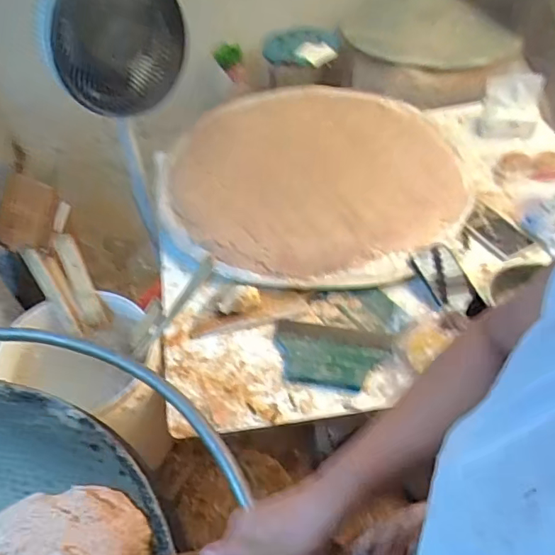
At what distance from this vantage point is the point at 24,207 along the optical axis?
4.523 feet

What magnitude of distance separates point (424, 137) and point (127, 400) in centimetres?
86.1

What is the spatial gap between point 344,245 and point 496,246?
0.310 m

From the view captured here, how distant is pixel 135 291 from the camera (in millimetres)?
1899

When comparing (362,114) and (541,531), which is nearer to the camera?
(541,531)

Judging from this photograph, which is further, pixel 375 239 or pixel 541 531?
pixel 375 239

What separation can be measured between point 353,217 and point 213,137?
0.392 m

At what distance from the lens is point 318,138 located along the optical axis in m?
1.184

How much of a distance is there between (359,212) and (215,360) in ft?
1.378

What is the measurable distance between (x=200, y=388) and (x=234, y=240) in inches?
11.96

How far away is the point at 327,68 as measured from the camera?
80.96 inches

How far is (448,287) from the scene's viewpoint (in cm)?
104.6

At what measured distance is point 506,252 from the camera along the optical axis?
105.1cm

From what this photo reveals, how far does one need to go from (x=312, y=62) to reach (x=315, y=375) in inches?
65.62

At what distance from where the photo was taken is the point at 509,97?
1338mm

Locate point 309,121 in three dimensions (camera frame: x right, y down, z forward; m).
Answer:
(0.074, -0.367, 1.243)

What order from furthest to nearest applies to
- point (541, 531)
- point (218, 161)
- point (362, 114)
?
point (362, 114) → point (218, 161) → point (541, 531)

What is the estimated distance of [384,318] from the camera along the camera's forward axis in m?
0.908

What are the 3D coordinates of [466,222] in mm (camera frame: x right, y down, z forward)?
(372, -108, 1043)

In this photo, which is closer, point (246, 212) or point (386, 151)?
point (246, 212)

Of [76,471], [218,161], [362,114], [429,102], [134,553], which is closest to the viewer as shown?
[134,553]

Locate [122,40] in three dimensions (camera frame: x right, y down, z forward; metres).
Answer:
(-0.321, -0.486, 1.069)

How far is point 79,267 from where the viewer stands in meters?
0.949
